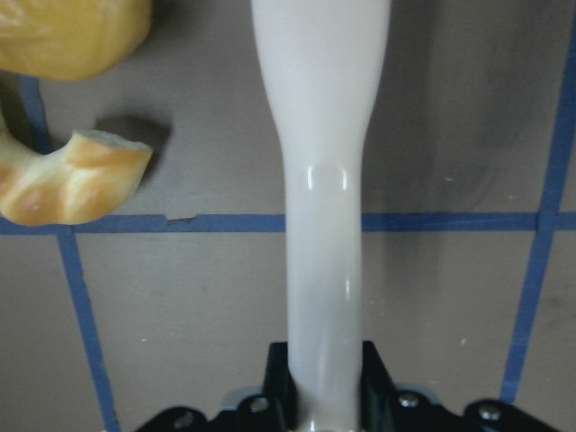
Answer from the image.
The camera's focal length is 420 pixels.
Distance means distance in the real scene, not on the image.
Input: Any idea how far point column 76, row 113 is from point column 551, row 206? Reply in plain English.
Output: The estimated distance from point column 551, row 206 to point column 76, row 113 is 23.0 cm.
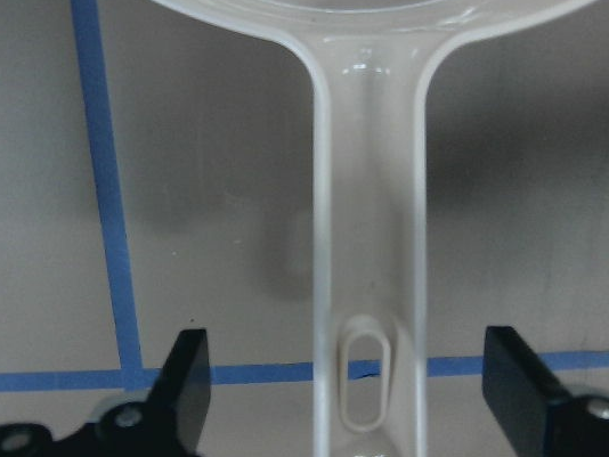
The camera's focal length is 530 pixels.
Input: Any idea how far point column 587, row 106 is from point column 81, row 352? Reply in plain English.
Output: The estimated distance from point column 81, row 352 to point column 587, row 106 is 24.2 cm.
